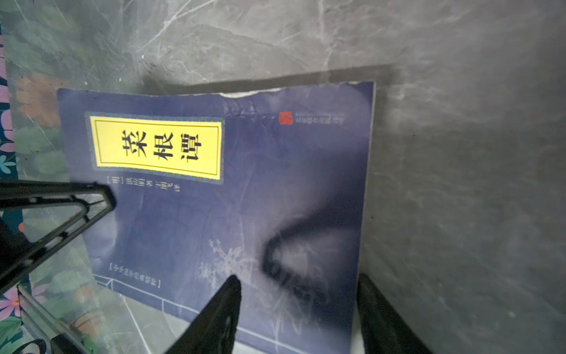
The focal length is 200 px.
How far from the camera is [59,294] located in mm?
290

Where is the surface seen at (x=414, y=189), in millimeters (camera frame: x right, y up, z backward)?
(49, -7, -84)

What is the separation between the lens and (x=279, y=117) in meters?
0.092

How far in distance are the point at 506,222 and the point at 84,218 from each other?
0.725ft

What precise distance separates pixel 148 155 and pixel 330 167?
0.381 ft

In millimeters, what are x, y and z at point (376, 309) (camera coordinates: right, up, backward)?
(29, -47, -71)

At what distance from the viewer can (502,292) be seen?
74mm

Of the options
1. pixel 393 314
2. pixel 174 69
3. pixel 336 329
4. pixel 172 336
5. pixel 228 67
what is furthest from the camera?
pixel 172 336

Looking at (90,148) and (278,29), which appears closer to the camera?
(278,29)

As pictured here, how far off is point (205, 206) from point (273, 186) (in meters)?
0.046

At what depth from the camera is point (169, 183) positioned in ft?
0.402

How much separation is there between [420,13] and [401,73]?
2.2 cm

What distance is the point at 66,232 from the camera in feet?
0.411

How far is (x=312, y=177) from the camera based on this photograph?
8.9 centimetres

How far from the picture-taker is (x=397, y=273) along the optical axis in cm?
8.9

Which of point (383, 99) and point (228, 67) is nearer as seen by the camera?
point (383, 99)

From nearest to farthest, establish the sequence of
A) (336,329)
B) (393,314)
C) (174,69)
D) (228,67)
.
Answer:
(393,314), (336,329), (228,67), (174,69)

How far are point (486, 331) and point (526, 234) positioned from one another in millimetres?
39

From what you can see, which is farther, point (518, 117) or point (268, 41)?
point (268, 41)

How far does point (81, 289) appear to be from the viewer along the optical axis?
0.830 feet

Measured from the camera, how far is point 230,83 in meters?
0.123

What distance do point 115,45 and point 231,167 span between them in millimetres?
177

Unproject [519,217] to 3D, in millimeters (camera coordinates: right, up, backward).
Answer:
(79, -16, -71)
